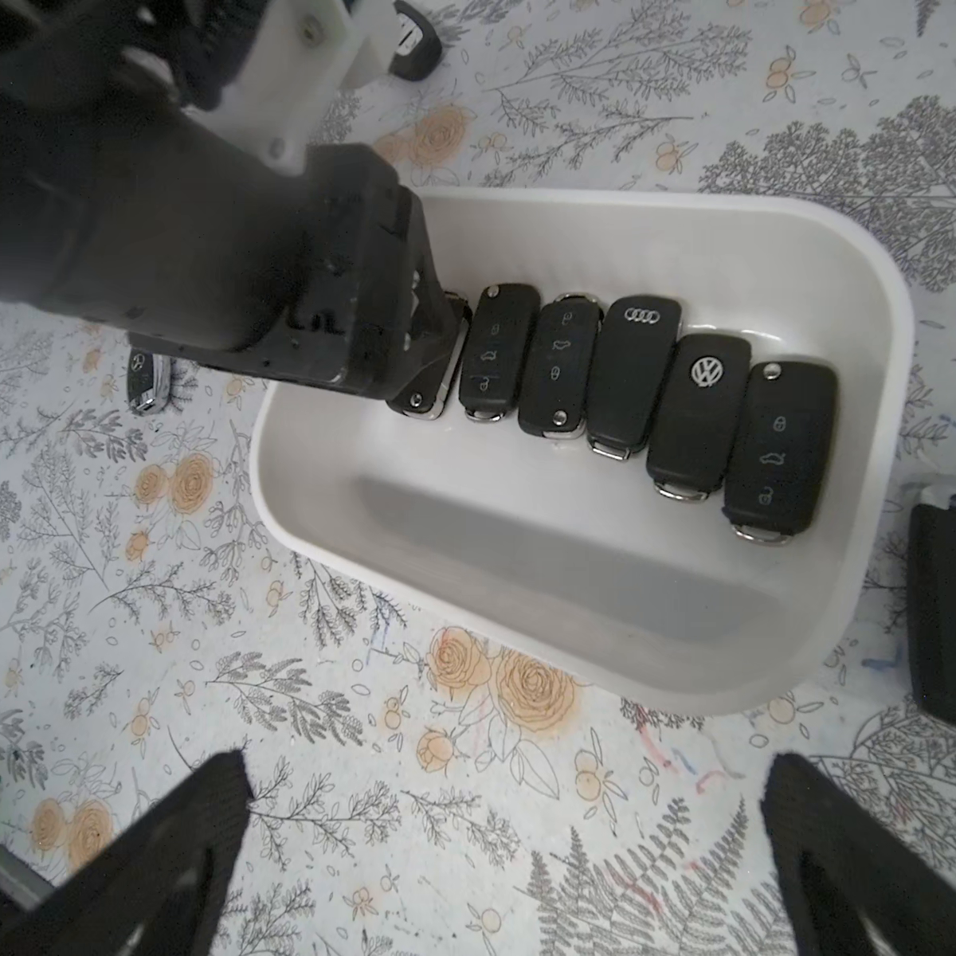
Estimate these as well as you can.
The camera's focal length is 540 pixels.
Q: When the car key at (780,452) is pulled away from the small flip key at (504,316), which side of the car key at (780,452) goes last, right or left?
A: left
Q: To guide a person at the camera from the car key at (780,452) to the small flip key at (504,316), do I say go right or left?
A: left
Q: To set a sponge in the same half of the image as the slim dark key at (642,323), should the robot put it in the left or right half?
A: right
